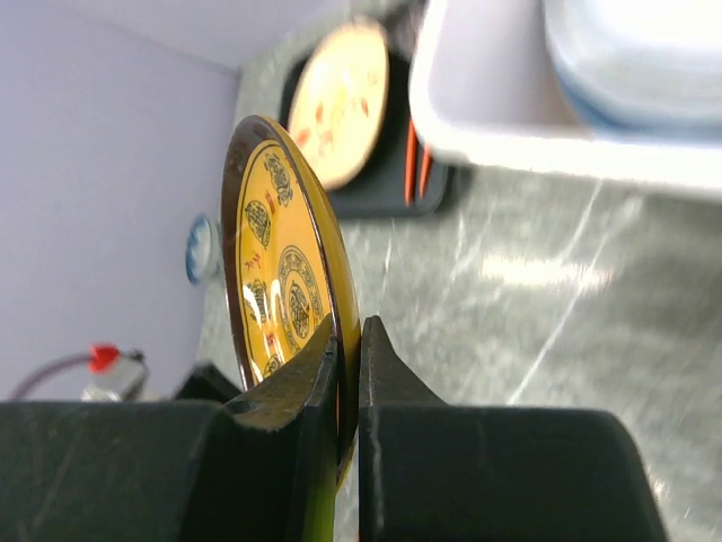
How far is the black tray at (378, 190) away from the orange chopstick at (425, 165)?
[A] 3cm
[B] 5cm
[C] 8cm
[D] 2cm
C
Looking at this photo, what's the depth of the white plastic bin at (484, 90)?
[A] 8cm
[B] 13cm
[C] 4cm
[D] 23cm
D
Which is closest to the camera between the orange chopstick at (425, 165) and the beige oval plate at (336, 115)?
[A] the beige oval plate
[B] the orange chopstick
B
